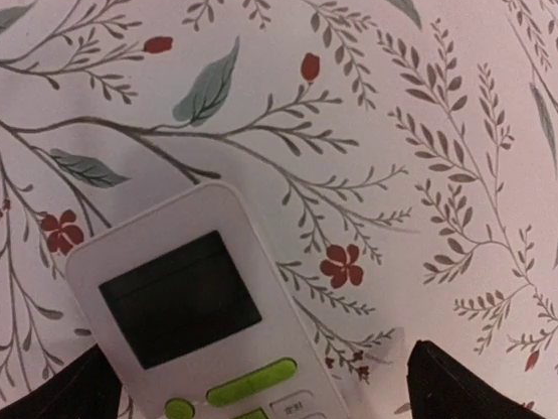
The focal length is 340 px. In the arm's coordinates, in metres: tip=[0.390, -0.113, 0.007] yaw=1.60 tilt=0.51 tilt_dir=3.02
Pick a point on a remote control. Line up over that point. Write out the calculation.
Remote control: pixel (198, 306)
Where the gripper would land: (265, 368)
Gap right in the image ≈ -0.017 m
Gap up in the image ≈ 0.023 m
Image right, in the arm's axes = (cos(yaw), sin(yaw)) = (cos(1.60), sin(1.60)) = (-0.029, 1.000)
Image up, in the arm's axes = (-sin(yaw), cos(yaw)) = (-1.000, -0.029)
Move = gap right × image right + gap up × image up = -0.017 × (-0.029, 1.000) + 0.023 × (-1.000, -0.029) = (-0.023, -0.018) m
Goal = tip + move = (0.390, -0.113) + (-0.023, -0.018) = (0.367, -0.131) m
Length of the move = √((-0.023)² + (-0.018)²) = 0.029 m
Lined up to begin with (within 0.02 m)? 0.029 ≥ 0.02, so no
